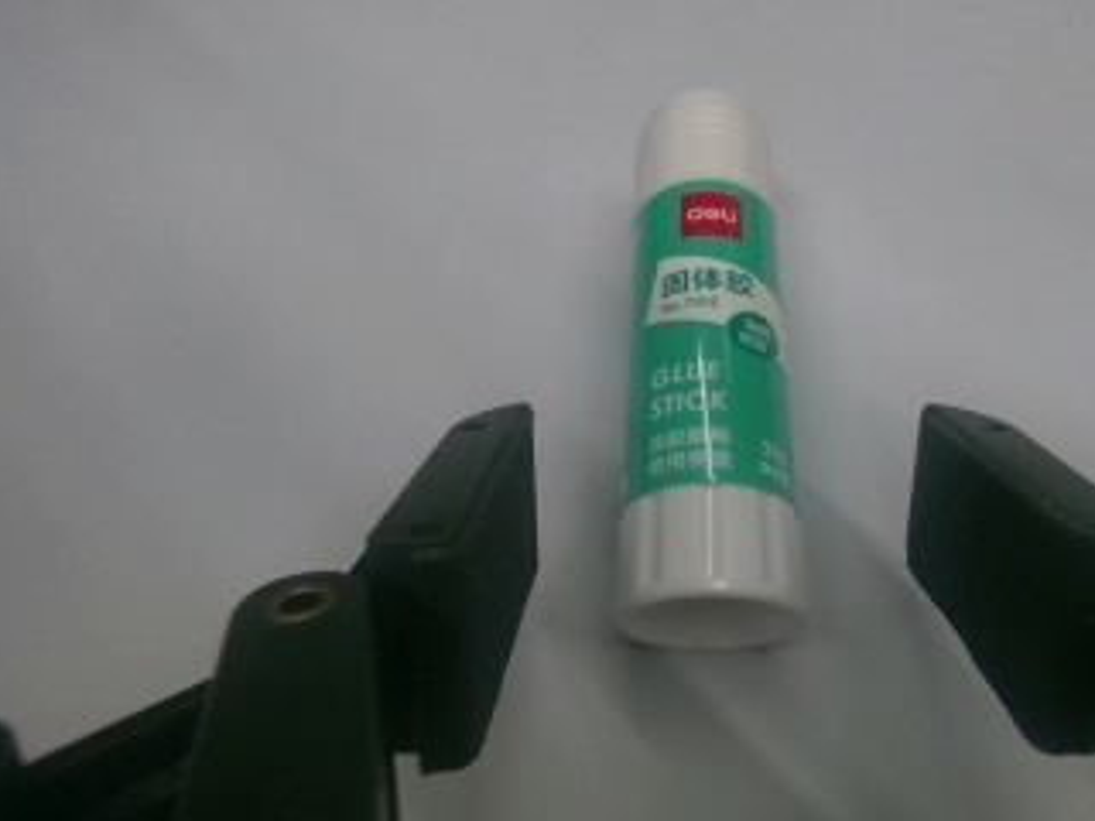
Give your best guess for how wide the glue stick is. Roughly is fine.
Answer: 22 mm
At what distance from the camera does the glue stick appear? Roughly is fine.
Answer: 88 mm
